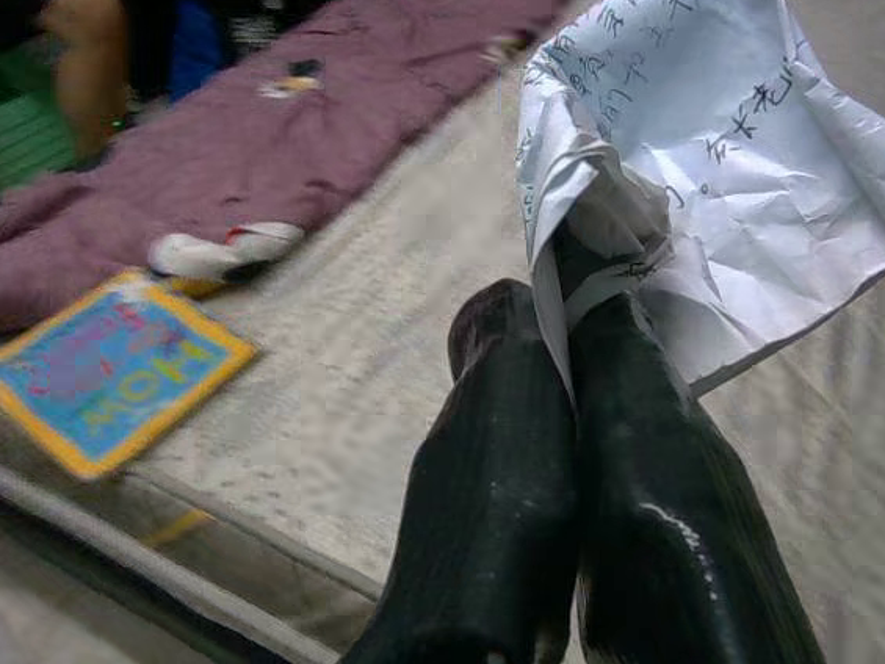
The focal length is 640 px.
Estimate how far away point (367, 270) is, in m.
0.66
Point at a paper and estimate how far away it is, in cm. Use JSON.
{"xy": [691, 140], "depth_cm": 11.9}
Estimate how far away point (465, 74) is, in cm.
94.9
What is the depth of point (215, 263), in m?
0.62
